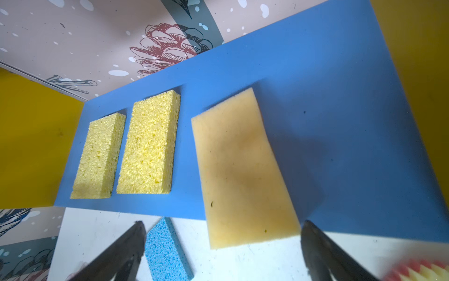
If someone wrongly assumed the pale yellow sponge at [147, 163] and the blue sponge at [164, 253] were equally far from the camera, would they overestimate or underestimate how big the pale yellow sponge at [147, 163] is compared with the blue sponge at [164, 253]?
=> overestimate
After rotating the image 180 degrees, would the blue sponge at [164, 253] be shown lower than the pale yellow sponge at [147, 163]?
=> no
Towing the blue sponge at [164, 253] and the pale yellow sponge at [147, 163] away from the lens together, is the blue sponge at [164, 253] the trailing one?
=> no
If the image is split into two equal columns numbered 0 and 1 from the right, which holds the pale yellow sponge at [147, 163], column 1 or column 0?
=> column 1
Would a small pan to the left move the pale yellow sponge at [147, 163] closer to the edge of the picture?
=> no
